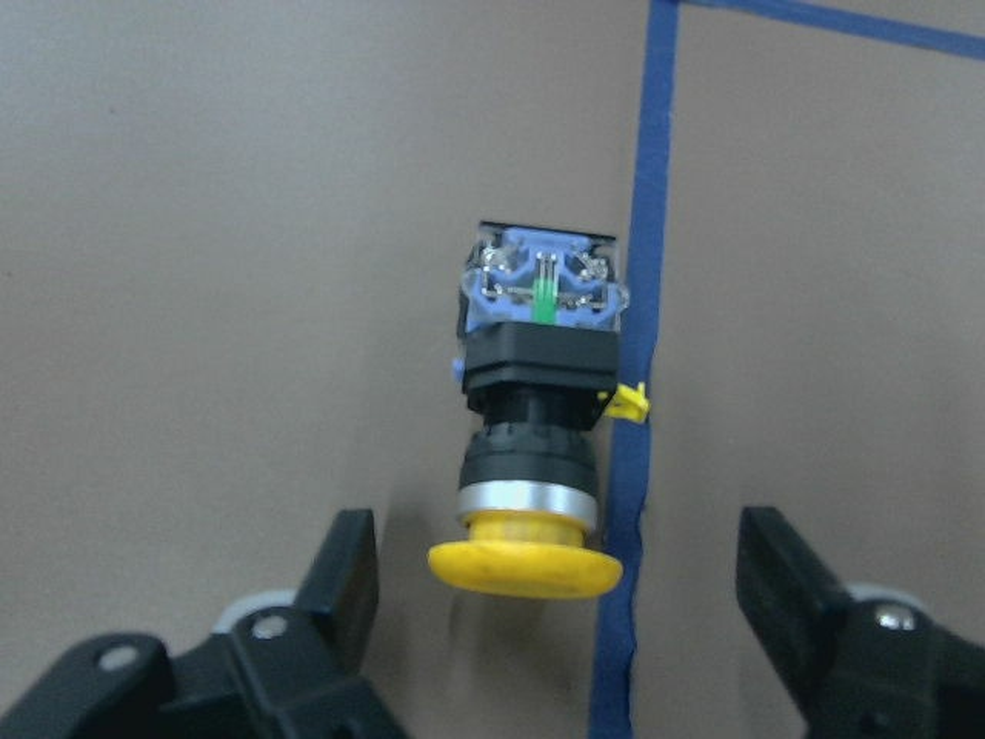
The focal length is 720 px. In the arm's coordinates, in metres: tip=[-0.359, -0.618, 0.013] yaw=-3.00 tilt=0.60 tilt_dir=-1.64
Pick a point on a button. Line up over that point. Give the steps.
Button: pixel (539, 417)
Going straight down, the gripper lands at: (556, 541)
Offset right in the image ≈ -0.006 m
Offset up in the image ≈ 0.022 m
Image right, in the arm's axes = (cos(yaw), sin(yaw)) = (cos(-3.00), sin(-3.00)) = (-0.990, -0.141)
Image up, in the arm's axes = (-sin(yaw), cos(yaw)) = (0.141, -0.990)
Move = offset right * image right + offset up * image up = -0.006 * (-0.990, -0.141) + 0.022 * (0.141, -0.990) = (0.009, -0.021) m
New position = tip + move = (-0.359, -0.618) + (0.009, -0.021) = (-0.350, -0.639) m
Distance to move = sqrt(0.009^2 + (-0.021)^2) = 0.023 m
Lined up to begin with (within 0.02 m)? 0.023 >= 0.02, so no
